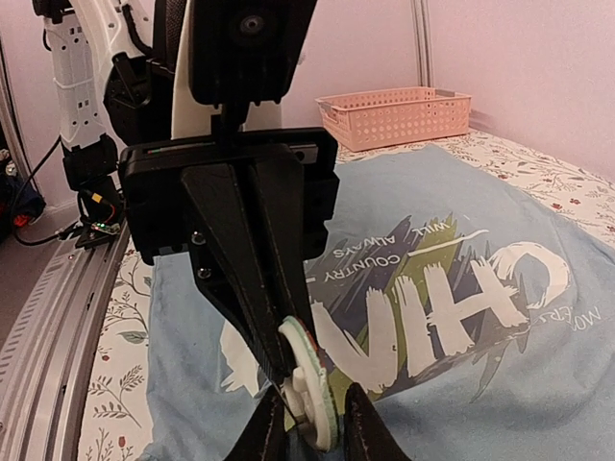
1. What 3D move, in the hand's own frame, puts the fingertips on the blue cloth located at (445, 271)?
11.7 centimetres to the right, 5.8 centimetres down and 16.1 centimetres forward
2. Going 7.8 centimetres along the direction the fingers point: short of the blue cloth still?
yes
